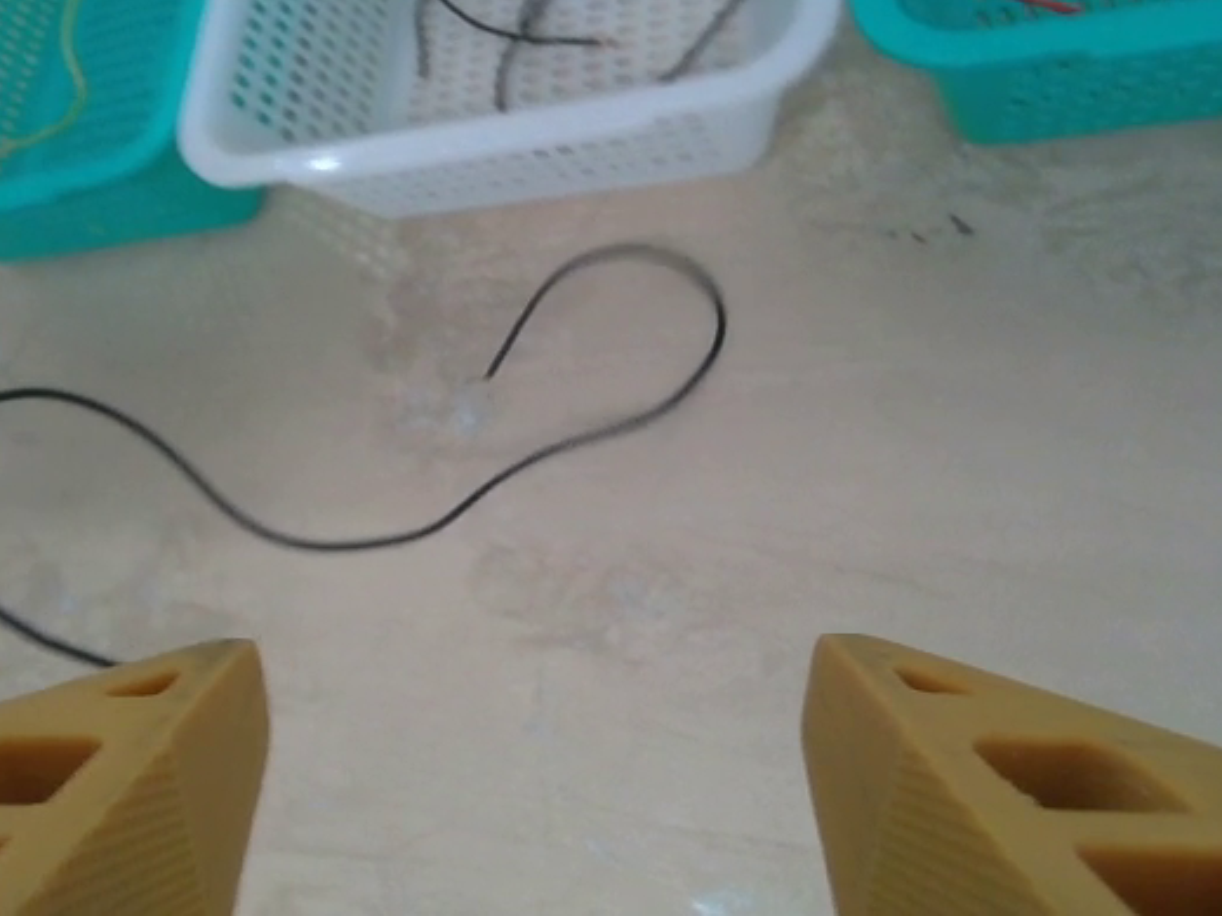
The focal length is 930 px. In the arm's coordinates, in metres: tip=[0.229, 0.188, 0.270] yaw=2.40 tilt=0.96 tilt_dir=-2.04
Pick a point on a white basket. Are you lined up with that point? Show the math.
White basket: at (307, 93)
Spot straight below the gripper: (816, 755)
Offset right in the picture ≈ -0.193 m
Offset up in the picture ≈ 0.287 m
Picture right, in the arm's axes = (cos(yaw), sin(yaw)) = (cos(2.40), sin(2.40)) = (-0.737, 0.675)
Picture up, in the arm's axes = (-sin(yaw), cos(yaw)) = (-0.675, -0.737)
Move = offset right · picture right + offset up · picture up = -0.193 · (-0.737, 0.675) + 0.287 · (-0.675, -0.737) = (-0.051, -0.342) m
New position = tip + move = (0.229, 0.188) + (-0.051, -0.342) = (0.178, -0.154) m
Length of the move = √((-0.051)² + (-0.342)²) = 0.346 m
Lined up (within 0.02 m)? 0.346 ≥ 0.02, so no
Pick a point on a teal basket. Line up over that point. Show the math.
Teal basket: at (1159, 50)
Spot straight below the gripper: (816, 755)
Offset right in the picture ≈ 0.124 m
Offset up in the picture ≈ 0.174 m
Picture right, in the arm's axes = (cos(yaw), sin(yaw)) = (cos(2.40), sin(2.40)) = (-0.737, 0.675)
Picture up, in the arm's axes = (-sin(yaw), cos(yaw)) = (-0.675, -0.737)
Move = offset right · picture right + offset up · picture up = 0.124 · (-0.737, 0.675) + 0.174 · (-0.675, -0.737) = (-0.209, -0.045) m
New position = tip + move = (0.229, 0.188) + (-0.209, -0.045) = (0.020, 0.143) m
Length of the move = √((-0.209)² + (-0.045)²) = 0.214 m
Lined up before the move (within 0.02 m)? 0.214 ≥ 0.02, so no
